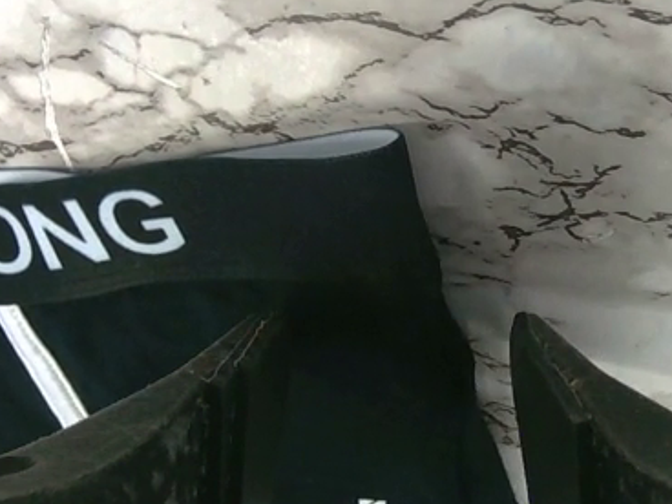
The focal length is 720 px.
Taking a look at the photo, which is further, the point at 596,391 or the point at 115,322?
the point at 115,322

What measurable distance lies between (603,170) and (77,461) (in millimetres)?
94

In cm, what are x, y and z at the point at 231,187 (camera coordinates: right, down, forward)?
(-2.1, -1.3, 14.7)

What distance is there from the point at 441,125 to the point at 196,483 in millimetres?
73

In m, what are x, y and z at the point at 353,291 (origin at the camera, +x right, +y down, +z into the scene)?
(0.004, 0.008, 0.150)

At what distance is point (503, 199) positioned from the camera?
0.133 metres

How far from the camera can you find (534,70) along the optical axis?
118 millimetres

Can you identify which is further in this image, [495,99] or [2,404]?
[2,404]

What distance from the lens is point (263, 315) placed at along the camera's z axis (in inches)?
5.65

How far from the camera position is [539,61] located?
117 mm

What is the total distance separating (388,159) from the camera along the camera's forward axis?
0.429 ft

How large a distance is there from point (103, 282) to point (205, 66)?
6.1 cm

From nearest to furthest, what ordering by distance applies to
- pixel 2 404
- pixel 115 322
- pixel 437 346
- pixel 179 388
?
1. pixel 179 388
2. pixel 437 346
3. pixel 115 322
4. pixel 2 404

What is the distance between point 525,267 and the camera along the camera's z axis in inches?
5.49

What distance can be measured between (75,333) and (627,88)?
14.3cm

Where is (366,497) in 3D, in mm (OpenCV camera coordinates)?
(8, 63, 185)

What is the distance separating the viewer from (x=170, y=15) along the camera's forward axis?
0.454 ft

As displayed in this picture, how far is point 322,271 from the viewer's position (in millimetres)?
148

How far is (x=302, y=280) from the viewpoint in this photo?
6.03 inches

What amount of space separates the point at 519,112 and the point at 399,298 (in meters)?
0.046

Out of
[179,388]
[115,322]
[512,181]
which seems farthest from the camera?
[115,322]

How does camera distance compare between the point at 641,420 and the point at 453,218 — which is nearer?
the point at 641,420

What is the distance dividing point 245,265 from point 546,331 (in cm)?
6.6
